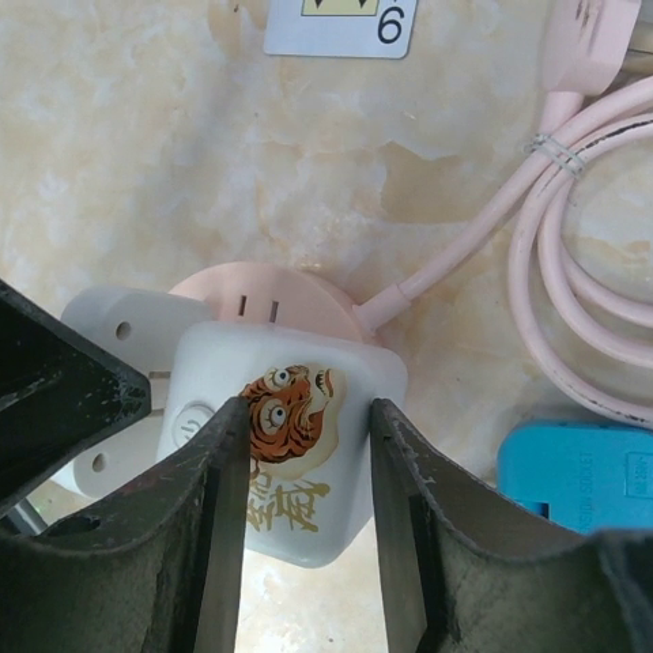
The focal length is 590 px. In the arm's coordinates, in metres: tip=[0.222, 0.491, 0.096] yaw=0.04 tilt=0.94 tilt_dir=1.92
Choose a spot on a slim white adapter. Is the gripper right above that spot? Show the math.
Slim white adapter: at (108, 317)
Where the gripper would land: (314, 411)
Gap right in the picture ≈ -0.063 m
Gap up in the picture ≈ 0.024 m
Picture right, in the arm's axes = (cos(yaw), sin(yaw)) = (cos(0.04), sin(0.04)) = (0.999, 0.040)
Picture up, in the arm's axes = (-sin(yaw), cos(yaw)) = (-0.040, 0.999)
Move = gap right * picture right + gap up * picture up = -0.063 * (0.999, 0.040) + 0.024 * (-0.040, 0.999) = (-0.064, 0.021) m
New position = tip + move = (0.222, 0.491) + (-0.064, 0.021) = (0.158, 0.512) m
Distance to move = sqrt((-0.064)^2 + 0.021^2) = 0.067 m
Lined up (within 0.02 m)? 0.067 >= 0.02, so no
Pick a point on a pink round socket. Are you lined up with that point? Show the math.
Pink round socket: at (263, 289)
Where the gripper would land: (314, 411)
Gap right in the picture ≈ -0.042 m
Gap up in the picture ≈ 0.036 m
Picture right, in the arm's axes = (cos(yaw), sin(yaw)) = (cos(0.04), sin(0.04)) = (0.999, 0.040)
Picture up, in the arm's axes = (-sin(yaw), cos(yaw)) = (-0.040, 0.999)
Move = gap right * picture right + gap up * picture up = -0.042 * (0.999, 0.040) + 0.036 * (-0.040, 0.999) = (-0.043, 0.034) m
New position = tip + move = (0.222, 0.491) + (-0.043, 0.034) = (0.179, 0.525) m
Distance to move = sqrt((-0.043)^2 + 0.034^2) = 0.055 m
Lined up (within 0.02 m)? 0.055 >= 0.02, so no
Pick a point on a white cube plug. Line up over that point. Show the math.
White cube plug: at (297, 362)
Where the gripper would land: (314, 411)
Gap right in the picture ≈ -0.004 m
Gap up in the picture ≈ 0.012 m
Picture right, in the arm's axes = (cos(yaw), sin(yaw)) = (cos(0.04), sin(0.04)) = (0.999, 0.040)
Picture up, in the arm's axes = (-sin(yaw), cos(yaw)) = (-0.040, 0.999)
Move = gap right * picture right + gap up * picture up = -0.004 * (0.999, 0.040) + 0.012 * (-0.040, 0.999) = (-0.004, 0.012) m
New position = tip + move = (0.222, 0.491) + (-0.004, 0.012) = (0.218, 0.503) m
Distance to move = sqrt((-0.004)^2 + 0.012^2) = 0.013 m
Lined up to begin with (within 0.02 m)? 0.013 < 0.02, so yes
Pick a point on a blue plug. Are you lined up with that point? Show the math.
Blue plug: at (589, 476)
Where the gripper would land: (314, 411)
Gap right in the picture ≈ 0.066 m
Gap up in the picture ≈ -0.025 m
Picture right, in the arm's axes = (cos(yaw), sin(yaw)) = (cos(0.04), sin(0.04)) = (0.999, 0.040)
Picture up, in the arm's axes = (-sin(yaw), cos(yaw)) = (-0.040, 0.999)
Move = gap right * picture right + gap up * picture up = 0.066 * (0.999, 0.040) + (-0.025) * (-0.040, 0.999) = (0.067, -0.022) m
New position = tip + move = (0.222, 0.491) + (0.067, -0.022) = (0.289, 0.469) m
Distance to move = sqrt(0.067^2 + (-0.022)^2) = 0.071 m
Lined up (within 0.02 m)? 0.071 >= 0.02, so no
